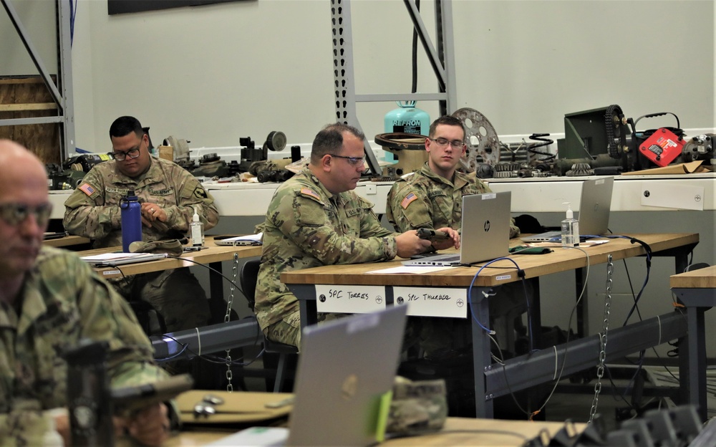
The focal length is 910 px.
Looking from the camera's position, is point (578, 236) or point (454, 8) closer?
point (578, 236)

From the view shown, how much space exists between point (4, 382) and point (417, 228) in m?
3.10

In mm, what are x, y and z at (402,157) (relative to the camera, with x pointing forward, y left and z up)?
(5305, -258, 384)

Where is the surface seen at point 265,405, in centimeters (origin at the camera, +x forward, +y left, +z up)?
(165, 17, -33)

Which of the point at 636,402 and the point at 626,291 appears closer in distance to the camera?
the point at 636,402

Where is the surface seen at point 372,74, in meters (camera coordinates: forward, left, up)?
(6.47, -0.10, 1.07)

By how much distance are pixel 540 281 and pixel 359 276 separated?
2.92 m

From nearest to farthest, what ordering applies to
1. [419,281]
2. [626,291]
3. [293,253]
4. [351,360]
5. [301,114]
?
[351,360] < [419,281] < [293,253] < [626,291] < [301,114]

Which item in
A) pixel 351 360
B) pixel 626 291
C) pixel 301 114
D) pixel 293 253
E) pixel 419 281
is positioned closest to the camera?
pixel 351 360

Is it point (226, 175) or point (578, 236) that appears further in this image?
point (226, 175)

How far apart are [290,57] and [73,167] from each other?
1848 millimetres

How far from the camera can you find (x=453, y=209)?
4.64 m

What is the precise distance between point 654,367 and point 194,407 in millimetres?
3992

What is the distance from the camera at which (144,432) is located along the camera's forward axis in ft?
4.84

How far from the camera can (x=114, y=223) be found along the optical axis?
4.76m

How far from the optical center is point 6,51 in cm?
718

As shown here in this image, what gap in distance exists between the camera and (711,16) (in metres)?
5.38

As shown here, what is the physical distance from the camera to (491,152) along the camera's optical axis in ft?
16.9

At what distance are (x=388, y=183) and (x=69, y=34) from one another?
10.3 ft

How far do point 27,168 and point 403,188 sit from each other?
322 centimetres

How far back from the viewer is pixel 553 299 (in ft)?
19.4

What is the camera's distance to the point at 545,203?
15.6ft

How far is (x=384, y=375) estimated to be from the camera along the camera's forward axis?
58.5 inches
